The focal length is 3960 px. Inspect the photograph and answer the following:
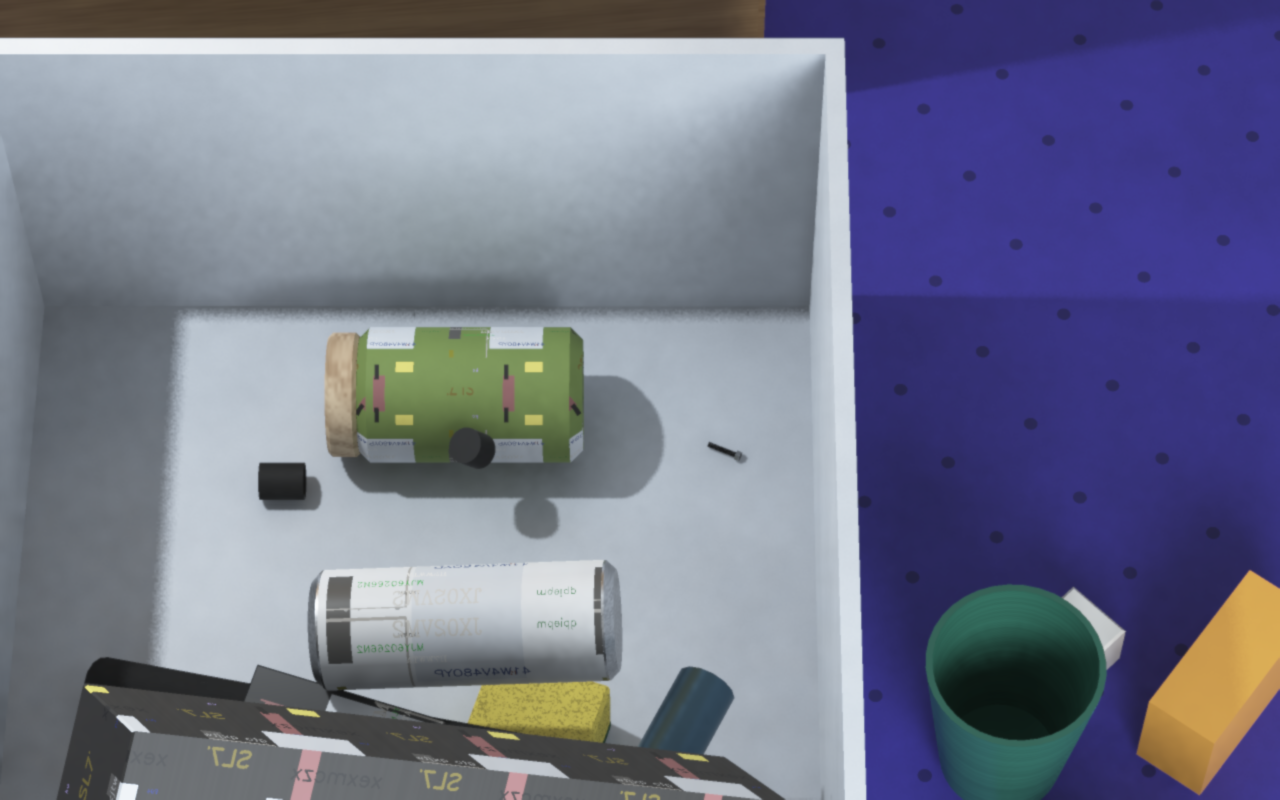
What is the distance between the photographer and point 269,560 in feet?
6.261

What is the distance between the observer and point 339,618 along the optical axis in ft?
5.652

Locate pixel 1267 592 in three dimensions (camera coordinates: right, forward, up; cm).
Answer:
(29.1, 183.8, -8.9)

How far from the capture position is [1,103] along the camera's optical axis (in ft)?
6.000

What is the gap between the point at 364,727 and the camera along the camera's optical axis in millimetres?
1555

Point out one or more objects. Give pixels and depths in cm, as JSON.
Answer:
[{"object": "jar", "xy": [454, 390], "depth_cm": 188.4}, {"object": "cup", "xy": [1011, 690], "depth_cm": 185.6}]

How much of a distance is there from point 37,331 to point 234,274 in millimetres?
102

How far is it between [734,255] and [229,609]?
300 mm

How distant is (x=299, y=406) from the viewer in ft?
6.404

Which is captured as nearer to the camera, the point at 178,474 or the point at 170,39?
the point at 170,39

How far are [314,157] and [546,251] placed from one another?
0.135 metres

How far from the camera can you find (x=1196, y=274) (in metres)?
1.992

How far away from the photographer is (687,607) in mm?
1895

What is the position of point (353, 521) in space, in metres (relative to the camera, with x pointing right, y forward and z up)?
(-0.139, 1.919, -0.059)

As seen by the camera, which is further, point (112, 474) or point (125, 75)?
point (112, 474)

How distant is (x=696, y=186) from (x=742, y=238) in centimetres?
5.1

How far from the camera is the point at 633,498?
1.925 m
